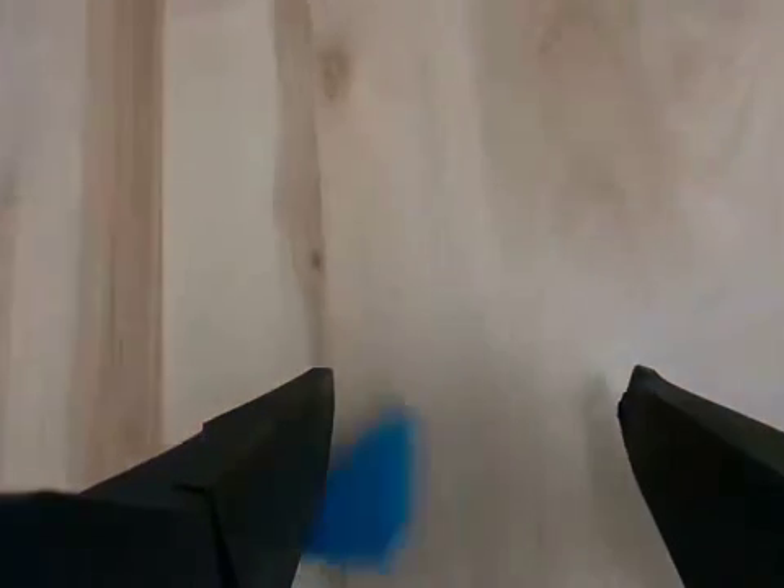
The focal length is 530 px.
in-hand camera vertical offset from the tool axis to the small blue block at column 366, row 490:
3.0 cm down
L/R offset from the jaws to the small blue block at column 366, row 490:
2.6 cm to the left
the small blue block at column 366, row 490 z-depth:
12.4 cm
